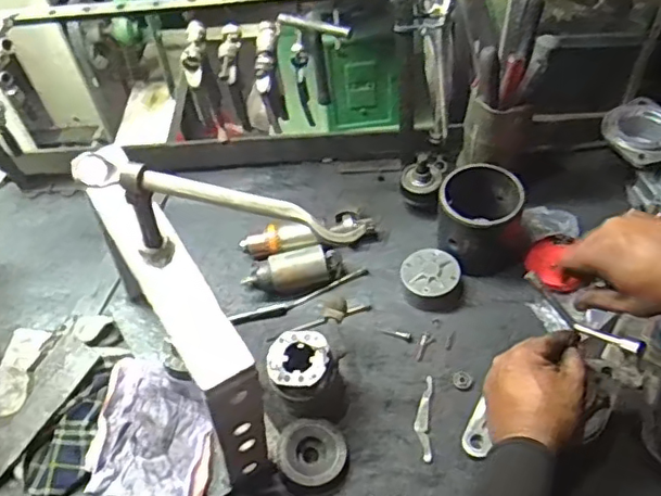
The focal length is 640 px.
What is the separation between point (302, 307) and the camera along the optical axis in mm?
881

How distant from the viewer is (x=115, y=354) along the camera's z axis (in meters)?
0.830

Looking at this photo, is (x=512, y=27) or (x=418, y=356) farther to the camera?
(x=512, y=27)

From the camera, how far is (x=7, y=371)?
0.844 metres

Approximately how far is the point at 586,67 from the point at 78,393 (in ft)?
2.867

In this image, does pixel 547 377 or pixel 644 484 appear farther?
pixel 644 484

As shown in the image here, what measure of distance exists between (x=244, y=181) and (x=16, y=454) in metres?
0.518

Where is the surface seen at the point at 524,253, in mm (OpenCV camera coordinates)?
(274, 8, 897)

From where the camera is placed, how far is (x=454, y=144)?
3.422 feet

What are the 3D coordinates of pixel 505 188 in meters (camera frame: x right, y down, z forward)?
(0.241, -0.082, 0.878)

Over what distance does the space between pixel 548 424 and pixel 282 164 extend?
619mm

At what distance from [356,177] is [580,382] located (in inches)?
20.52

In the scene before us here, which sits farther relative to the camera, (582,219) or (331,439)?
(582,219)

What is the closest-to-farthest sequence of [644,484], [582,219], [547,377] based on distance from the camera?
[547,377] < [644,484] < [582,219]

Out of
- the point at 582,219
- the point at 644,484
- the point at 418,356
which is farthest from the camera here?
the point at 582,219

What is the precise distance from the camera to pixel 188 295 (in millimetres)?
577

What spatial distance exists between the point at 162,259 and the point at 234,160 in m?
0.506

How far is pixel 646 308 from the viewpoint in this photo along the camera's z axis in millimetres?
534

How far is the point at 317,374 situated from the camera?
0.705 metres

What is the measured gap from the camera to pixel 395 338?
83.8 centimetres

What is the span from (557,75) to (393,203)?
1.100 ft

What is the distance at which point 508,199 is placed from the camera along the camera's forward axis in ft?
2.837

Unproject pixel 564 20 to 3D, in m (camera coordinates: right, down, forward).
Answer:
(0.346, -0.337, 0.938)
